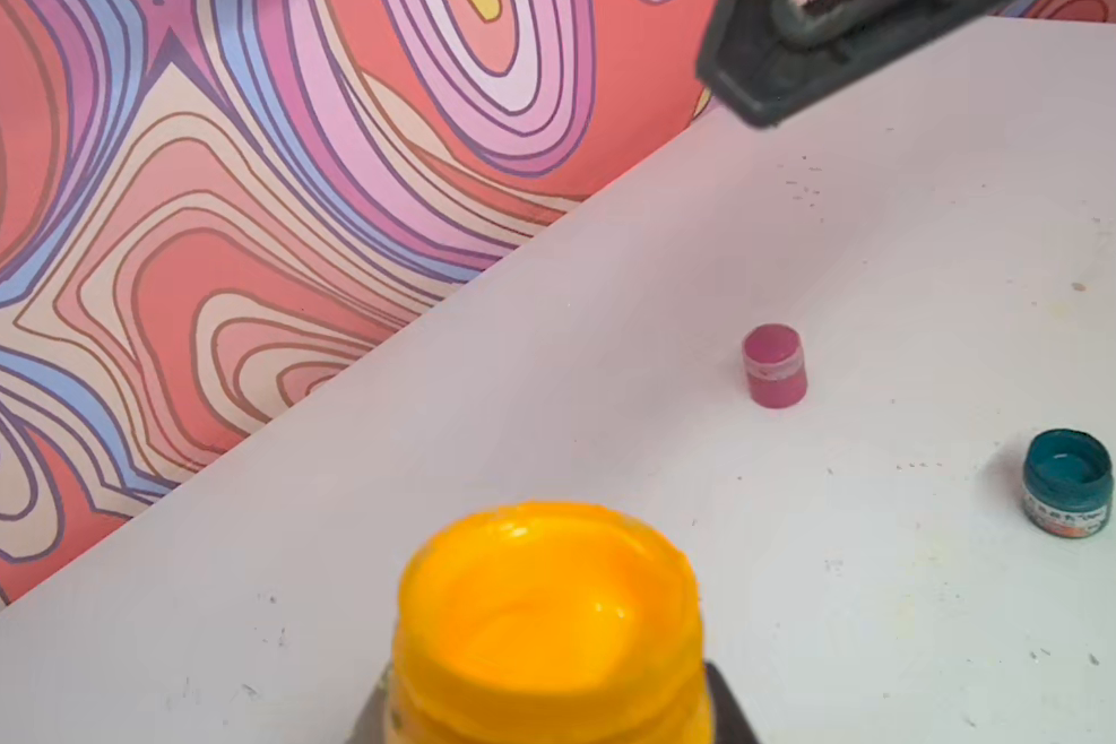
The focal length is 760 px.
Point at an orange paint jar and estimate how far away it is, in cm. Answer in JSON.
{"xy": [546, 717], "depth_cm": 6.4}
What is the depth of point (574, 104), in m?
0.70
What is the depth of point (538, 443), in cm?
48.4
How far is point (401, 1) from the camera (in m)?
0.59
